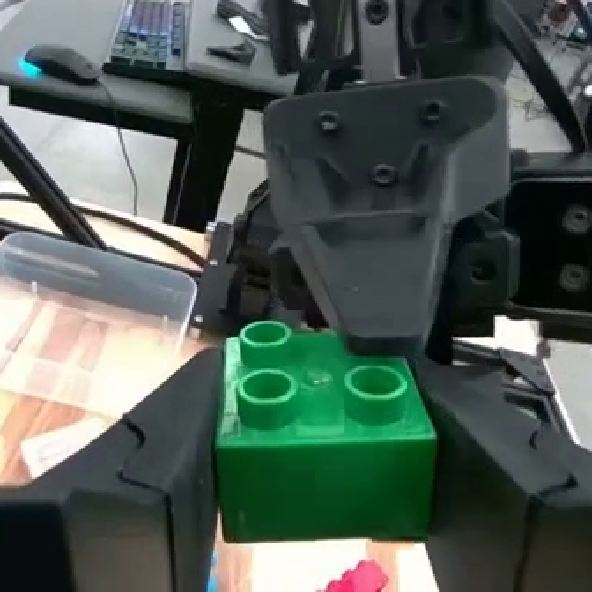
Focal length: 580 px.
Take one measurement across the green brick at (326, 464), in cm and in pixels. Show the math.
True size ≈ 3.7 cm
Edges: (326, 333), (326, 538)
Size in the image = 538 - 333 = 205 px
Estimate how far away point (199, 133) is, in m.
0.952
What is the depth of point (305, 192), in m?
0.142
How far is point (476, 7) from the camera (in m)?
0.152
